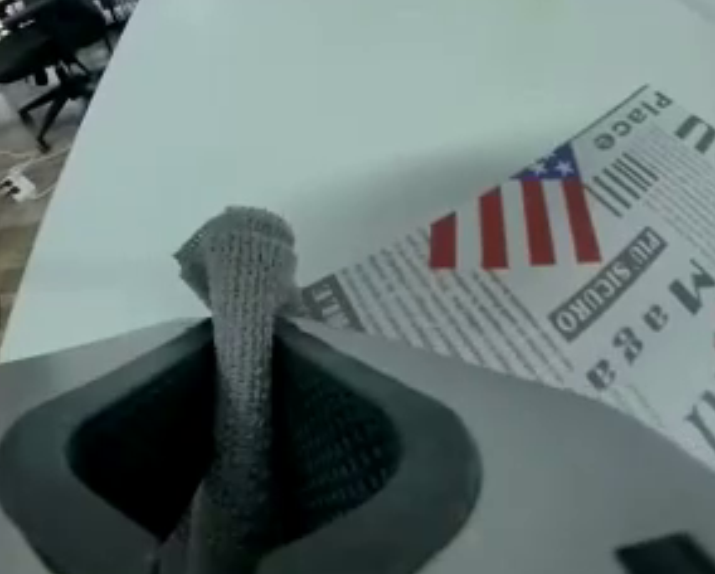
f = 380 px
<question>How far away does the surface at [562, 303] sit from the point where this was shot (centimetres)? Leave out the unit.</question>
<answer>12.9</answer>
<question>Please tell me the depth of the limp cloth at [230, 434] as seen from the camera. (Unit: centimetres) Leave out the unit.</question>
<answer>10.1</answer>
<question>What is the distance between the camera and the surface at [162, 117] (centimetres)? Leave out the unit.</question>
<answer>22.2</answer>
